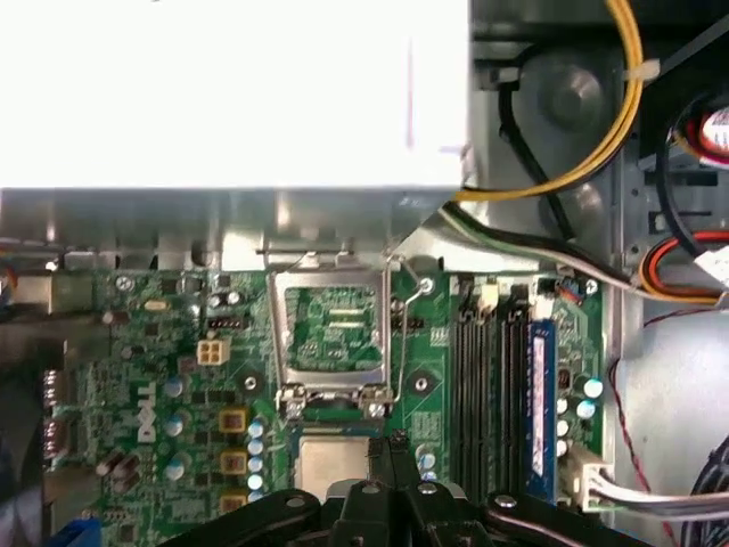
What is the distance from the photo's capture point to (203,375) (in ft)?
0.655

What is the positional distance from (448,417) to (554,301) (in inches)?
2.75

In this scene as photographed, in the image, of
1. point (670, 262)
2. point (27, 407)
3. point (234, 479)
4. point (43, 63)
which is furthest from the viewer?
point (234, 479)

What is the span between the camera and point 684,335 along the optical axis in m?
0.213

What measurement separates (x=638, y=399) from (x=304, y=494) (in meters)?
0.178

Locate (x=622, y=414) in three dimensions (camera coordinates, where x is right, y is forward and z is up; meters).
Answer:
(0.114, 0.198, -0.060)

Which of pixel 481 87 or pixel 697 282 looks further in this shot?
pixel 481 87

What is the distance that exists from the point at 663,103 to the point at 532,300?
3.84 inches

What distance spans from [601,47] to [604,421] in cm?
17.3

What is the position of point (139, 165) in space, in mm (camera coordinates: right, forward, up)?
(-29, 57, 15)

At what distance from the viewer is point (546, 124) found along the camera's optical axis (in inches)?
8.29

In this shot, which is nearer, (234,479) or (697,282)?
(697,282)

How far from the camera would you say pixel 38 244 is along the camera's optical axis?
0.167m

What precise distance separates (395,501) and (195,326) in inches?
5.15

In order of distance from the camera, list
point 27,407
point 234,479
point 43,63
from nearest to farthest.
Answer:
point 43,63
point 27,407
point 234,479

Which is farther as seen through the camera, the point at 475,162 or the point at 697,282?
the point at 475,162

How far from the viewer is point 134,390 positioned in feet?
0.655

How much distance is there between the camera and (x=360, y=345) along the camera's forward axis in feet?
0.656

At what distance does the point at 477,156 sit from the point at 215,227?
14.3cm

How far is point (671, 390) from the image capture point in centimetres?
21.3

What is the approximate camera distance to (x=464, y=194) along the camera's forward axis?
172mm

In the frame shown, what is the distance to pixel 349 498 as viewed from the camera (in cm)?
9.7

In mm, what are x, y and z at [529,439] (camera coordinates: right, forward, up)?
(69, 187, -67)
